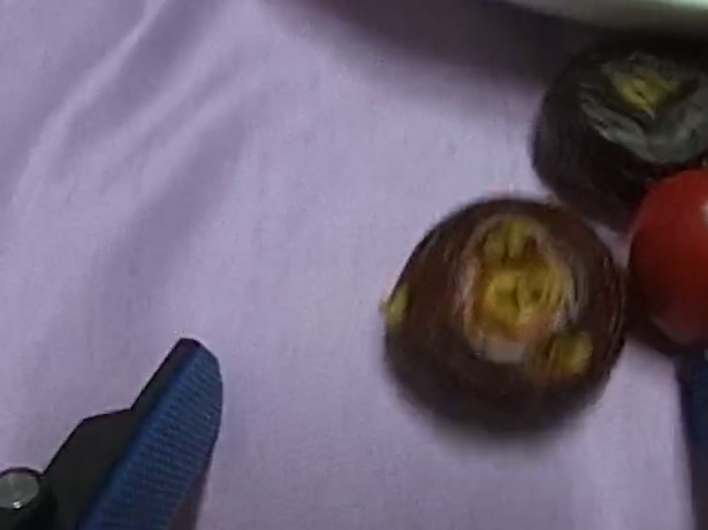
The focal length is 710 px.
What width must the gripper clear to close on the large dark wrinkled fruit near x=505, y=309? Something like 0.038 m.
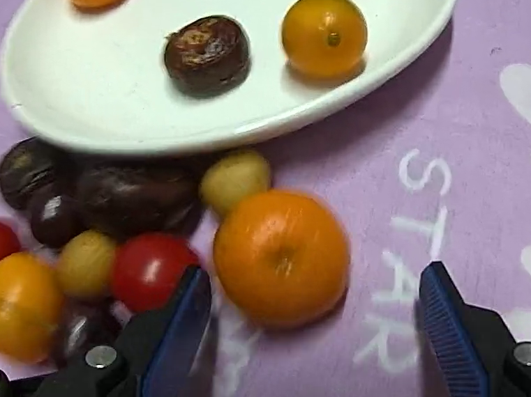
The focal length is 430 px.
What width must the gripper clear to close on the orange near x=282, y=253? Something like 0.037 m.
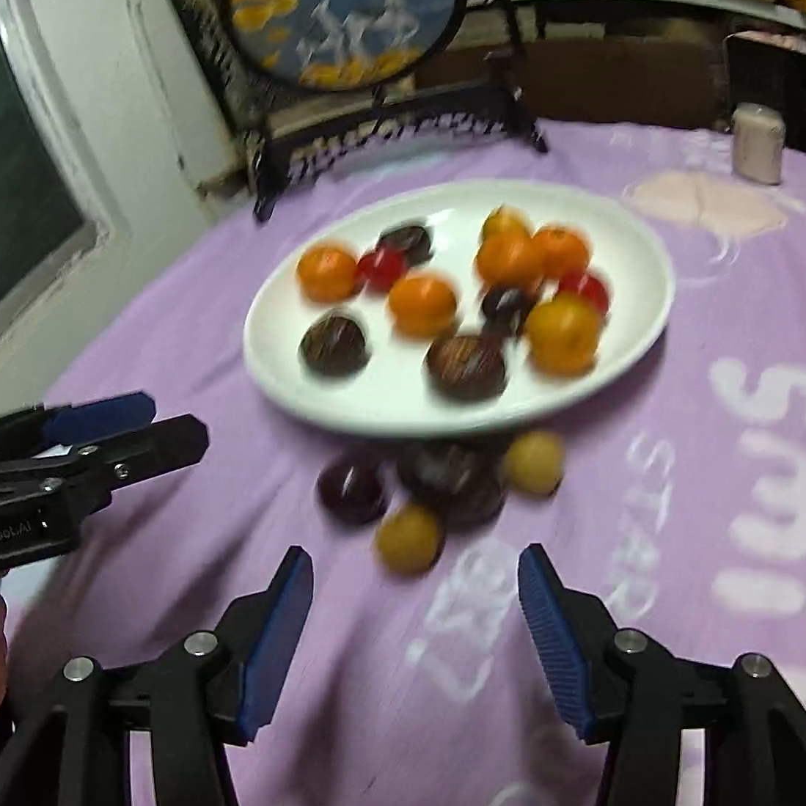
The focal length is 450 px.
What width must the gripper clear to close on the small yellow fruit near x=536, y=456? Something like 0.024 m.
